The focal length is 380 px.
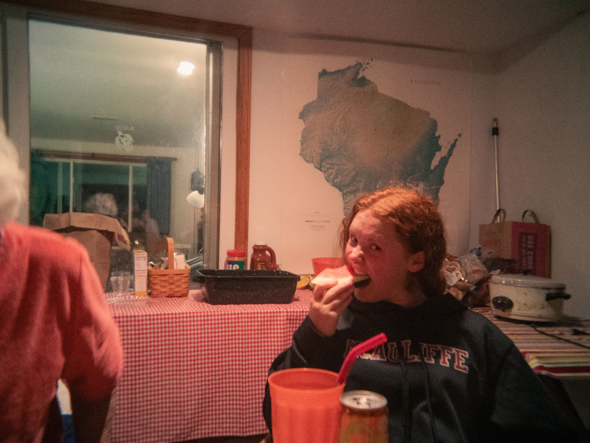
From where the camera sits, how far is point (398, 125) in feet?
8.33

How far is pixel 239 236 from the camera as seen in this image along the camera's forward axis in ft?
7.59

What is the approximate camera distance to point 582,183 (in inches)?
81.0

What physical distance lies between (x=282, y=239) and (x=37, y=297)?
1771mm

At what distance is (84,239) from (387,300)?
1.48 meters

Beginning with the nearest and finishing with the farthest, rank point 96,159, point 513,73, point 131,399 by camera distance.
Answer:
point 131,399 < point 96,159 < point 513,73

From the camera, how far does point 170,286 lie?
192cm

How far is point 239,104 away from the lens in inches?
91.0

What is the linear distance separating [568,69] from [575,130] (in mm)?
368

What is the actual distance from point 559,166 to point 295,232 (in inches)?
63.4

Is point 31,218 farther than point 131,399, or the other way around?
point 31,218

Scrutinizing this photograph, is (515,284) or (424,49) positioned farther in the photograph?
(424,49)

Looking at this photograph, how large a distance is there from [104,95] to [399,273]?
1.99m

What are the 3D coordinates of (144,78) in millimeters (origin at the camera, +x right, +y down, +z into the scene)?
(-890, -845, 2241)

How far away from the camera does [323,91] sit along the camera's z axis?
244 centimetres

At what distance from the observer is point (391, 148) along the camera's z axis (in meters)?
2.53

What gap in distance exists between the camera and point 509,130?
8.48 ft

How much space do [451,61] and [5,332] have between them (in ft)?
9.37

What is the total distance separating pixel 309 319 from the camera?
0.97 metres

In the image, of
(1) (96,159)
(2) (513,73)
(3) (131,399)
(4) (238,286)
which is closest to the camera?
(3) (131,399)

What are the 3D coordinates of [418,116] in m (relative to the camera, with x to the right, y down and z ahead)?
(0.84, -0.71, 2.57)

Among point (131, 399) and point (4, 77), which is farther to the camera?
point (4, 77)

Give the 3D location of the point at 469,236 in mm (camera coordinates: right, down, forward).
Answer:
(1238, 109, 2670)
